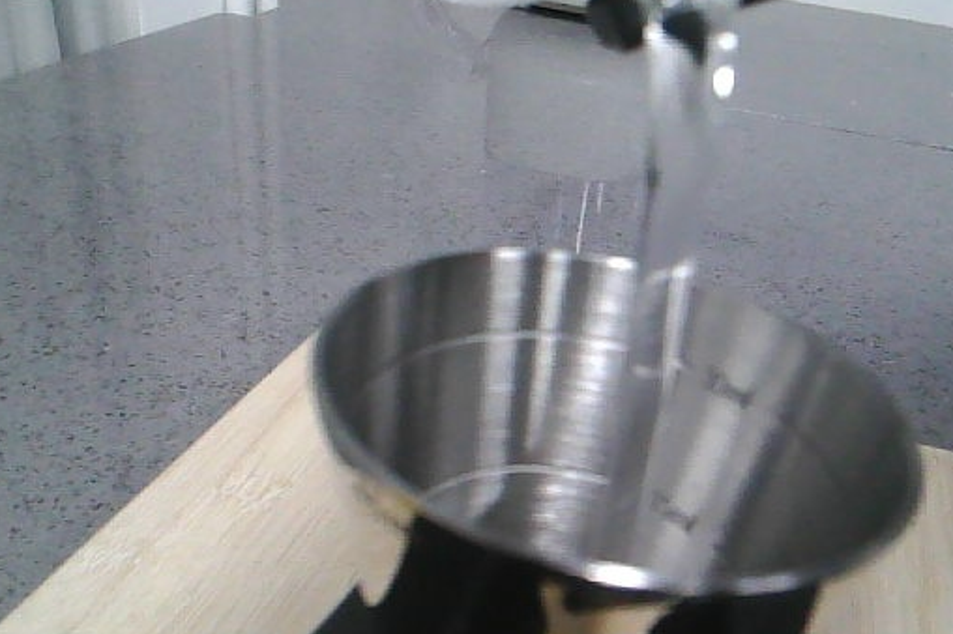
- Report the horizontal and vertical correction that brings the gripper in line with the lip at (669,2). Round it.
- That's 1 centimeter to the right and 7 centimeters up.
